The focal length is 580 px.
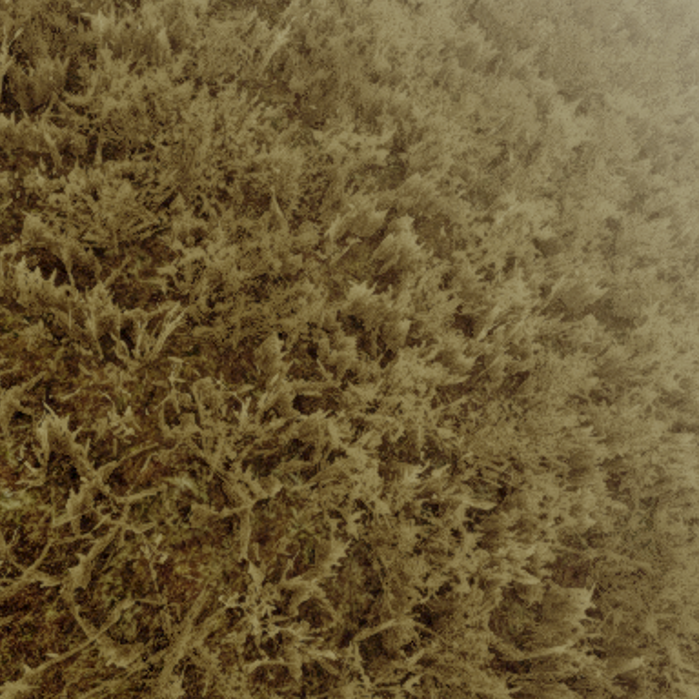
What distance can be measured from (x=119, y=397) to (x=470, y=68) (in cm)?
402

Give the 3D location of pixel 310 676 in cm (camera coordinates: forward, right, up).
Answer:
(297, -17, -155)

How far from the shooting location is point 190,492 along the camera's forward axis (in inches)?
120

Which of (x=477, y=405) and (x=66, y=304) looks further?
(x=477, y=405)

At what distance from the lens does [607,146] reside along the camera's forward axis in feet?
16.4

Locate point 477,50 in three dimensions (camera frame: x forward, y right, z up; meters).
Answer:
(4.84, 1.14, 2.64)

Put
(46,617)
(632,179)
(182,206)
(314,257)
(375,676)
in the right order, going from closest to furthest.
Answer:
(46,617) < (375,676) < (182,206) < (314,257) < (632,179)

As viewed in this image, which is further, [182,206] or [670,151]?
[670,151]

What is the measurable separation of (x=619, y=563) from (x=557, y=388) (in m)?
1.13

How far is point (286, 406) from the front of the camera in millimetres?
3200

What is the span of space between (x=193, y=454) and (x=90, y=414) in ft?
1.75

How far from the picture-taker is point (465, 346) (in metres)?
3.49

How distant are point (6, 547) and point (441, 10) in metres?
4.71

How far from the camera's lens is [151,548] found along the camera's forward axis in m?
2.72

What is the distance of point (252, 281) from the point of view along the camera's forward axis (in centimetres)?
349

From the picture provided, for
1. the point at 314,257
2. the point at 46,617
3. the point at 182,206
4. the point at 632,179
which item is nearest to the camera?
the point at 46,617

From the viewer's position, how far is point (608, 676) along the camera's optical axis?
10.9ft

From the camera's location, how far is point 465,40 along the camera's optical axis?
4.64 m

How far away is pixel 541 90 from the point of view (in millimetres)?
5064

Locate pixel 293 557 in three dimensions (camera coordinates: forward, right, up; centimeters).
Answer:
(305, -26, -102)

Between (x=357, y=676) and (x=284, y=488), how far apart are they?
0.97 meters

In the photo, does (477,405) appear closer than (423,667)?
No

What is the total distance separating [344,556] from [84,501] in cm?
121
